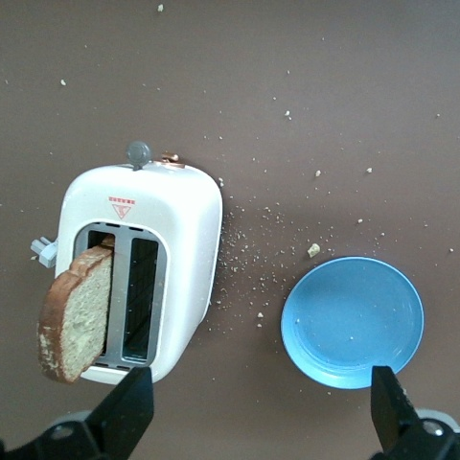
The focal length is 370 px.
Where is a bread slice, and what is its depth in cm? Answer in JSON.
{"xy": [76, 307], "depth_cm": 30.5}
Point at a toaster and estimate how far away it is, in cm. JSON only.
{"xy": [159, 206], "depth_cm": 33.7}
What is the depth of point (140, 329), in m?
0.407
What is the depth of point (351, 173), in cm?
49.3
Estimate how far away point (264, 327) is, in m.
0.537
